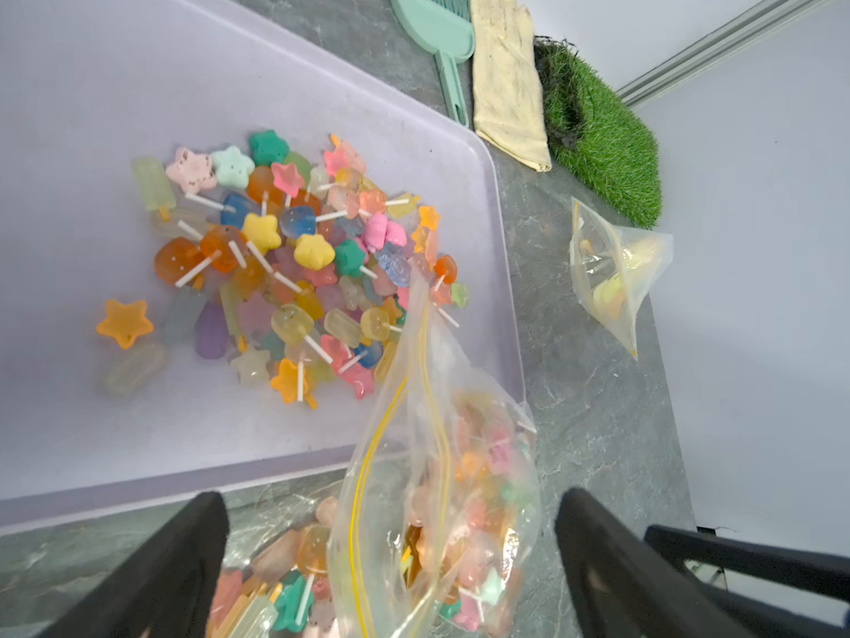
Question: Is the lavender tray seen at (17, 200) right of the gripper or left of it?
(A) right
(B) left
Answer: B

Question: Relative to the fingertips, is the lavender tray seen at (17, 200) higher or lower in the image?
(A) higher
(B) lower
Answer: A

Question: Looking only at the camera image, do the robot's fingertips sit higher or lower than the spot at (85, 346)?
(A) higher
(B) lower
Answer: B

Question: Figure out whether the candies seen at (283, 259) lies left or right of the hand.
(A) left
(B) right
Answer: A

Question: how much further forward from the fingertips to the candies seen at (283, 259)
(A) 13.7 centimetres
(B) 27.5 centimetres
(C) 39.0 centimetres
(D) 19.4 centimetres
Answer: A

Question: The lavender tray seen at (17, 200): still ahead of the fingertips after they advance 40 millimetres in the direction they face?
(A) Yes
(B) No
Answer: A

